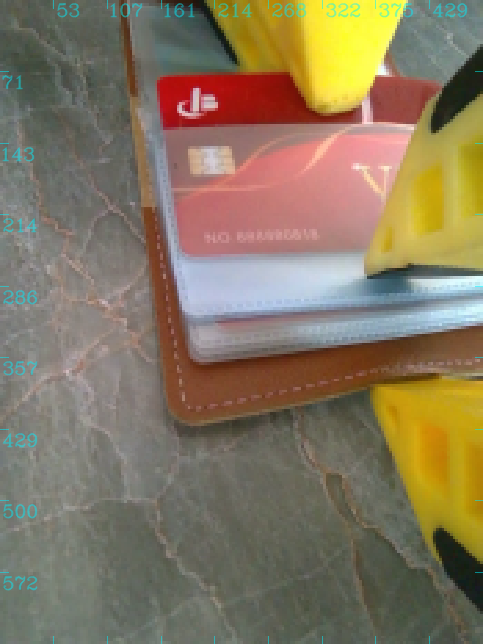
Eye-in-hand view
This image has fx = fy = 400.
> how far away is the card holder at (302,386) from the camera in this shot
Approximately 8.5 cm
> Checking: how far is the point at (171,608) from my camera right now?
Approximately 7.0 cm
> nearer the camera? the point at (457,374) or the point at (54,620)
The point at (54,620)
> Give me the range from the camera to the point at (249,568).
Approximately 7.5 cm
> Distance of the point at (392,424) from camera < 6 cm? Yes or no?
No
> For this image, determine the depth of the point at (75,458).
Approximately 7.7 cm
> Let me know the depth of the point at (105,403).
Approximately 8.2 cm
